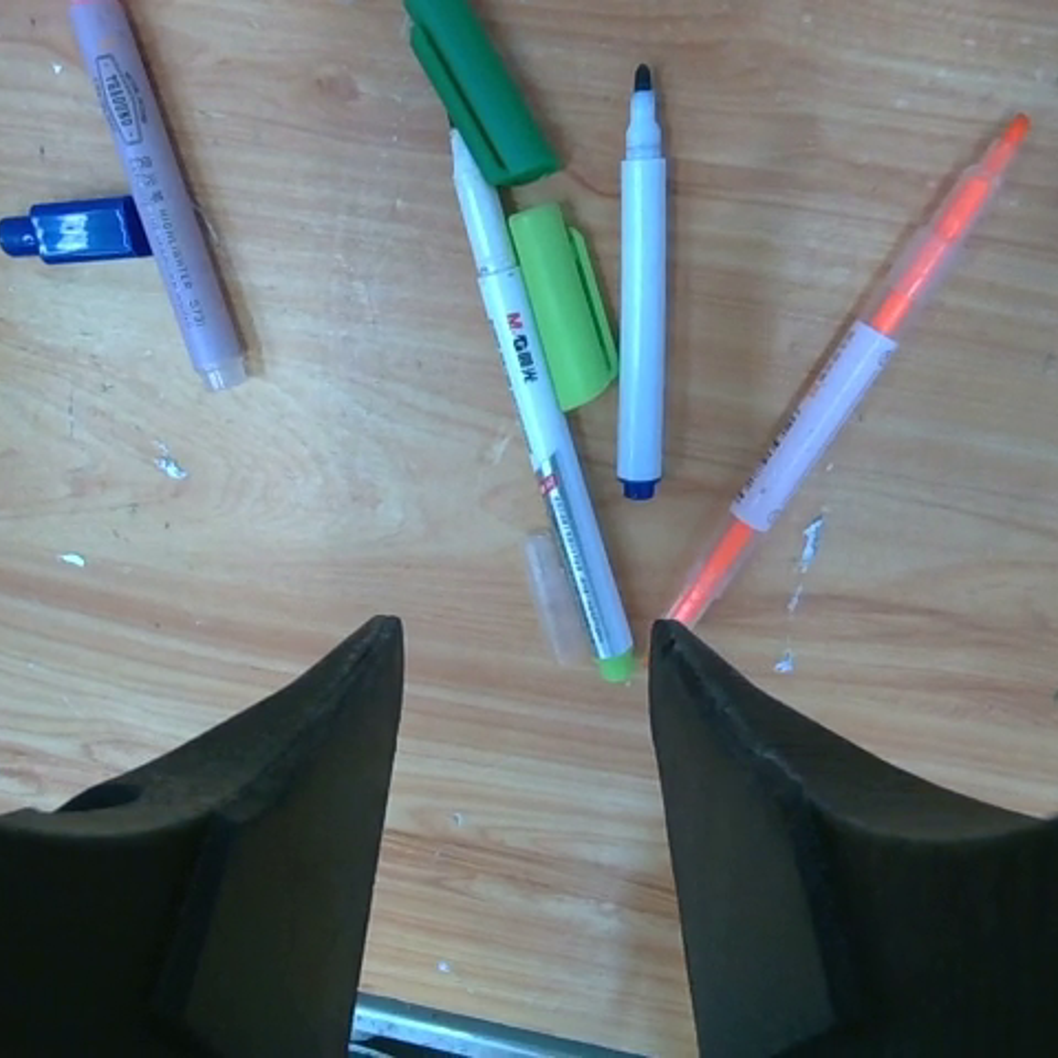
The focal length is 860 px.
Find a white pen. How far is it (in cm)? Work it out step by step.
Pixel: (501, 281)
Edges: (454, 130), (622, 681)
Size in the image = sqrt((622 - 454)^2 + (681 - 130)^2) = 576 px
Real size: about 12.9 cm
Distance from the camera = focal length * real size / size in the image = 860 * 12.9 / 576 = 19.3 cm
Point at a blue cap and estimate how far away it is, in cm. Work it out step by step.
Pixel: (100, 230)
Edges: (69, 201), (75, 260)
Size in the image = sqrt((75 - 69)^2 + (260 - 201)^2) = 59 px
Real size: about 1.2 cm
Distance from the camera = focal length * real size / size in the image = 860 * 1.2 / 59 = 17.5 cm
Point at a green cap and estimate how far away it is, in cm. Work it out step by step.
Pixel: (481, 98)
Edges: (445, 106), (508, 70)
Size in the image = sqrt((508 - 445)^2 + (106 - 70)^2) = 73 px
Real size: about 1.4 cm
Distance from the camera = focal length * real size / size in the image = 860 * 1.4 / 73 = 16.5 cm
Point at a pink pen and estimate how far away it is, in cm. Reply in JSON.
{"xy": [109, 49], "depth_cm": 17.3}
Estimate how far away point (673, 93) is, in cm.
17.0
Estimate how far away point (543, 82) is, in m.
0.172
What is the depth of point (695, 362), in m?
0.188
